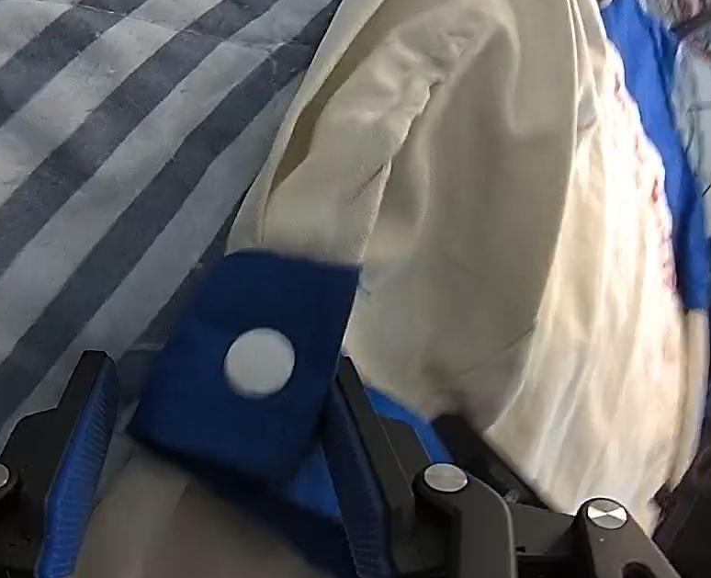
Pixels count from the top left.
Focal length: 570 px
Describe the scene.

A cream garment with blue parts lies on a surface covered with grey and white striped fabric. Black gripper jaws with blue pads are at the bottom, around a dark blue flap with a white round button or snap. More blue fabric and some reddish markings can be seen toward the right.

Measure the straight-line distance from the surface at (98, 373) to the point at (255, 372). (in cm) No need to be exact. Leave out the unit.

3

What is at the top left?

Grey and white striped fabric

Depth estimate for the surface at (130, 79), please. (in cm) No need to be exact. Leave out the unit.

12

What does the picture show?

A gripper with blue-padded jaws reaches a blue and cream garment lying by grey and white striped fabric.

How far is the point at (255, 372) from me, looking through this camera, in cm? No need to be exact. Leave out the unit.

12

